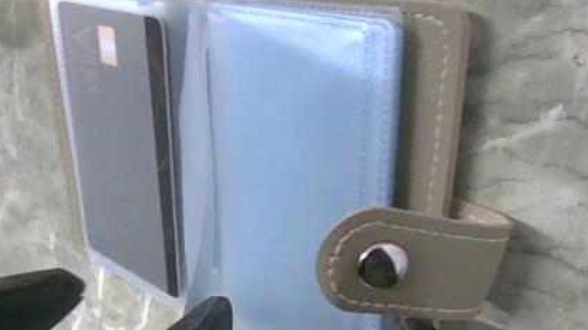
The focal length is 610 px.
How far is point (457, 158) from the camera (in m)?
0.135
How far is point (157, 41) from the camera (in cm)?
16.2
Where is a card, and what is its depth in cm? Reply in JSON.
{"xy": [126, 148], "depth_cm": 18.7}
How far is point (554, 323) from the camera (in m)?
0.133
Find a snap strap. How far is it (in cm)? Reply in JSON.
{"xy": [413, 260], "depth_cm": 12.4}
